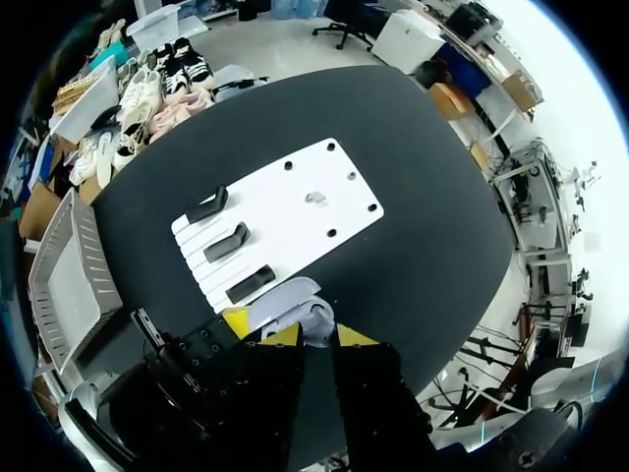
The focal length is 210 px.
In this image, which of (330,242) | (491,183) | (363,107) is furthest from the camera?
(491,183)

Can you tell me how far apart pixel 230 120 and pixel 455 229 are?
1.609 ft

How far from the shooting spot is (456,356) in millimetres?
1259

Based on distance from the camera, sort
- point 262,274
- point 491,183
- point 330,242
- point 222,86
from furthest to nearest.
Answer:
point 491,183 > point 222,86 > point 330,242 > point 262,274

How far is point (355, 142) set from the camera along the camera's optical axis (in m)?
0.337

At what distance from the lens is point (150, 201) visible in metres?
0.253

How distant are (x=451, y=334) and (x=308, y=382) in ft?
1.012

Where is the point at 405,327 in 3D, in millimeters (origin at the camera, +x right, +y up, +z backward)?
(152, -143, -323)

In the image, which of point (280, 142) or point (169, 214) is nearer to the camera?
point (169, 214)

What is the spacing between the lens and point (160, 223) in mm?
254

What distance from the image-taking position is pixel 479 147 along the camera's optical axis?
149.5 cm

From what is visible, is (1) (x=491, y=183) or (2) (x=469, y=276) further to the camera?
(1) (x=491, y=183)

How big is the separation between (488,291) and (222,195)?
1.976 feet

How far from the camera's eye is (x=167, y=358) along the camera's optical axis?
0.095 m

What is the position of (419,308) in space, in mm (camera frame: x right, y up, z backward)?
(181, -111, -332)

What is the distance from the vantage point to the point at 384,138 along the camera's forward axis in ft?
1.159

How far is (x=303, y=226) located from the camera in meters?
0.293

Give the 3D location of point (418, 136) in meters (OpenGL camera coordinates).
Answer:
(0.221, 0.247, -0.377)

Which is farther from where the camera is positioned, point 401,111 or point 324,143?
point 401,111

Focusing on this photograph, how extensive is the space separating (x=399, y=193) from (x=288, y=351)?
0.329 metres

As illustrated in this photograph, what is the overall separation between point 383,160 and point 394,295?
240mm

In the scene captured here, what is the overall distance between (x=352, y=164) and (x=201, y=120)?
0.946 feet

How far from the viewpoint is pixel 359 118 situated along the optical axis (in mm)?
347
